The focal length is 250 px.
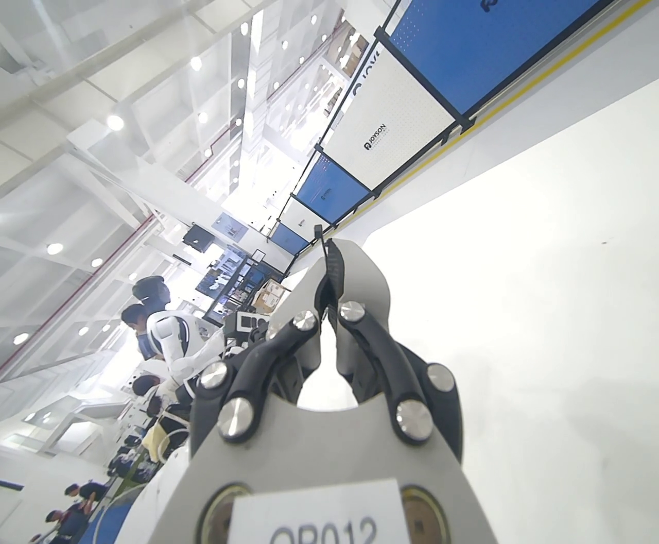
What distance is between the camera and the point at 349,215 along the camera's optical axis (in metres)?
4.085

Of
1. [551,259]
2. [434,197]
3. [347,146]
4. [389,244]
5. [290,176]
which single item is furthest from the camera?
[290,176]

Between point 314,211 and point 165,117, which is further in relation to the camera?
point 165,117

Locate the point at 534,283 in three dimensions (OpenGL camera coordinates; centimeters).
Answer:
(21.8, -2.3, -25.1)

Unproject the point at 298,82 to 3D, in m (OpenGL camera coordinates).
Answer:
(-0.967, 5.204, -6.717)

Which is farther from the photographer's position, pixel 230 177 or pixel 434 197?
pixel 230 177

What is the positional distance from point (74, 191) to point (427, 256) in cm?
765.9

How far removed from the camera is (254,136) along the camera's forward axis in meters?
6.954

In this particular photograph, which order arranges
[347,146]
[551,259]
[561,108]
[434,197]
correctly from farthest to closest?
[347,146]
[434,197]
[561,108]
[551,259]

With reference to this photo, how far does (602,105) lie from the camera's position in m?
1.120

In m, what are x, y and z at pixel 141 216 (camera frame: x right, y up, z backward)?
(-5.452, 1.304, -6.567)

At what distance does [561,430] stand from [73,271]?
931.0 centimetres

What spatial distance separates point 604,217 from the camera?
0.755 ft

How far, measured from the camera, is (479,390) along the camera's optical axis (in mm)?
237

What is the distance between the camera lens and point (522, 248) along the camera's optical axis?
28.5cm

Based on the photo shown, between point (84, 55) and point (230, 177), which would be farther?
point (230, 177)

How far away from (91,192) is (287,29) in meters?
6.196

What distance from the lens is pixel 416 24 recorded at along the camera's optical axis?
1.718 metres

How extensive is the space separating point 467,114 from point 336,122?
1.326 meters

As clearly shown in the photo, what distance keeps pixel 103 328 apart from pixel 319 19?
1073.3cm

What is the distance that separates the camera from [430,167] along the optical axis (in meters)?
2.330

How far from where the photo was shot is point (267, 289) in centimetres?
183.4

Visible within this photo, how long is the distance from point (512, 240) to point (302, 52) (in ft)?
29.270
